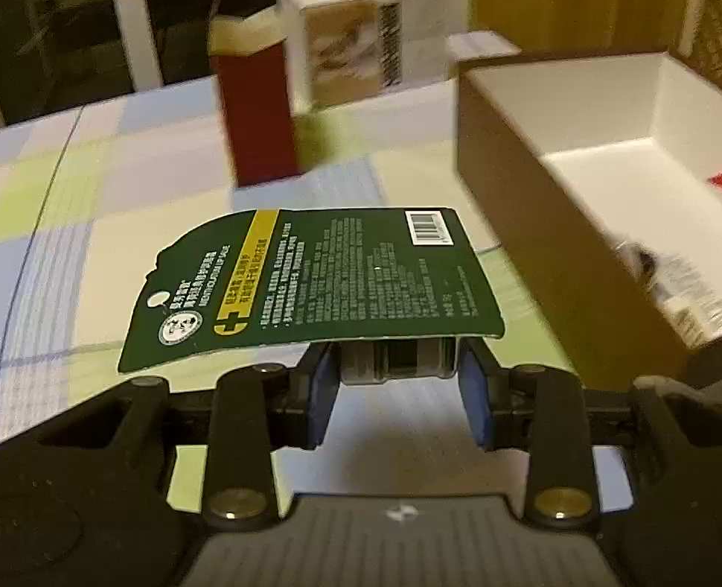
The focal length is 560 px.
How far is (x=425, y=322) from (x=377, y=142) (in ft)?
1.53

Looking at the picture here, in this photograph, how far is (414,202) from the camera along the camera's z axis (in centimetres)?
50.4

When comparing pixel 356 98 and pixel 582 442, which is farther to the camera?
pixel 356 98

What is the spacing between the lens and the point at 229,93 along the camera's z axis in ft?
1.51

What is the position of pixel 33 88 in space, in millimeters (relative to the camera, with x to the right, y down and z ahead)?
(-1164, -661, 1601)

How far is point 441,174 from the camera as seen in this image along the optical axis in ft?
1.74

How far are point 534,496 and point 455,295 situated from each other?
9.0cm

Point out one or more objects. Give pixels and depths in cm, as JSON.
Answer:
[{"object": "carton", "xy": [256, 107], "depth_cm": 47.8}, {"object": "table", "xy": [41, 211], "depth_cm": 53.0}, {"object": "container", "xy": [531, 211], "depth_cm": 36.3}]

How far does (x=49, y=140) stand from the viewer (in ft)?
2.08

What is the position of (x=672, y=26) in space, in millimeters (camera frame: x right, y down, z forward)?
(628, -521, 897)

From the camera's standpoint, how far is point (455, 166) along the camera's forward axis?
1.739ft

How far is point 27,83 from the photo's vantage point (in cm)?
158.2

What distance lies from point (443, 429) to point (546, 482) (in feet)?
0.92

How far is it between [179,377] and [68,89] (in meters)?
1.73

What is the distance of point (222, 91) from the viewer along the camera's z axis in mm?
456

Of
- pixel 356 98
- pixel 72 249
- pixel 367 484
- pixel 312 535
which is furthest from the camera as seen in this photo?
pixel 356 98

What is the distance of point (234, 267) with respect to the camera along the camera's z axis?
16.3cm

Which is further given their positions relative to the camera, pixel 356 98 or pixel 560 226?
pixel 356 98
